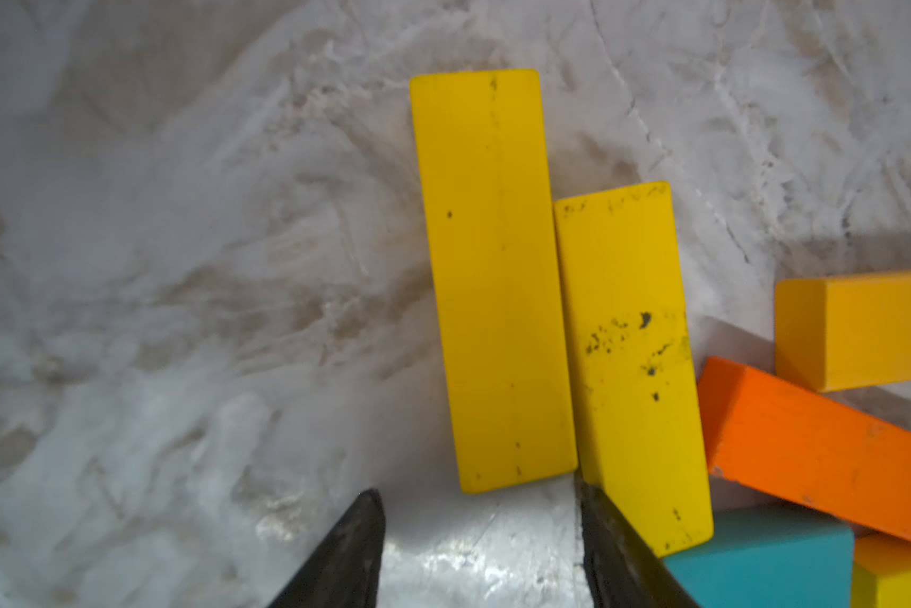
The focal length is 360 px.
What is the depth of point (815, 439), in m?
0.100
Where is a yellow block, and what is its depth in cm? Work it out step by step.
Location: (479, 122)
Opposite edges: (435, 285), (558, 272)
Apparent span = √((558 - 435)² + (285 - 272)²) = 124 px
True span ≈ 3.0 cm
Distance from the camera = focal length · true span / apparent span = 360 · 3.0 / 124 = 8.7 cm
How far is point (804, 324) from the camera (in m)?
0.104
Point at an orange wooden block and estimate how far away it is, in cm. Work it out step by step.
Location: (787, 443)
Opposite edges: (809, 507), (845, 406)
Apparent span = √((845 - 809)² + (507 - 406)²) = 107 px
True span ≈ 2.9 cm
Distance from the camera = focal length · true span / apparent span = 360 · 2.9 / 107 = 9.8 cm
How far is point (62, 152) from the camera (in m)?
0.081
